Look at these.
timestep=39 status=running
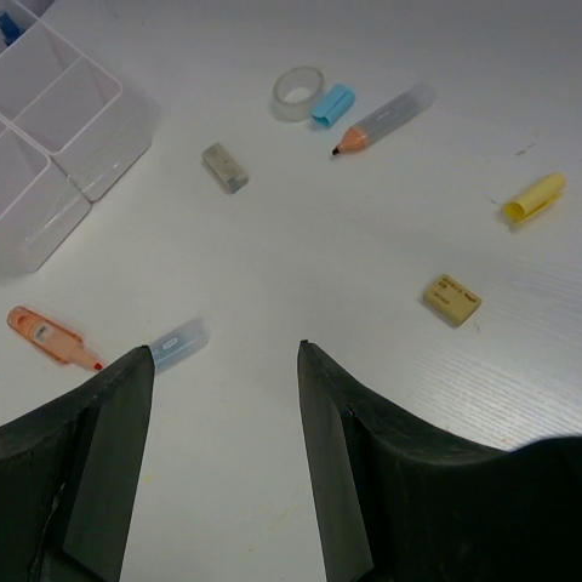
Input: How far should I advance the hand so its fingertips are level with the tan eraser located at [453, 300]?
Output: Approximately 5.0 in
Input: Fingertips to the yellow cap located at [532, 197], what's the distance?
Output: Approximately 11.6 in
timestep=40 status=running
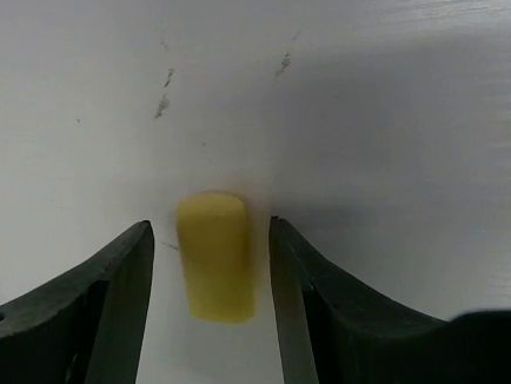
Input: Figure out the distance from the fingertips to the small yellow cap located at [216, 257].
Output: Approximately 0.3 in
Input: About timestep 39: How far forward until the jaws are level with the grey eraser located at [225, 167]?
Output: Approximately 11.3 in
